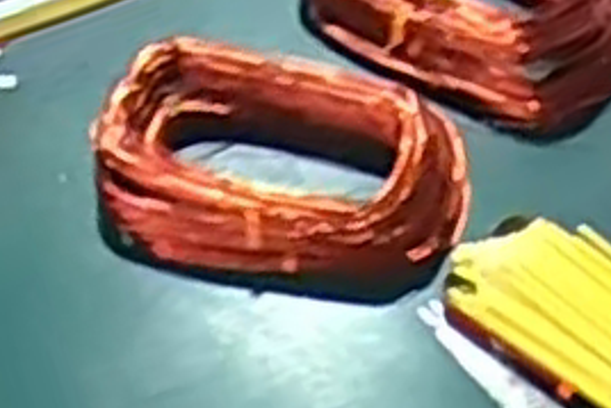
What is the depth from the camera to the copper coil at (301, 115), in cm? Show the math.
Edge pixels: (90, 132), (468, 211)
Actual size across the view: about 20.2 cm
Size in the image = sqrt((468 - 90)^2 + (211 - 132)^2) = 386 px
Focal length: about 1420 px
Depth = focal length * actual size / size in the image = 1420 * 20.2 / 386 = 74.3 cm
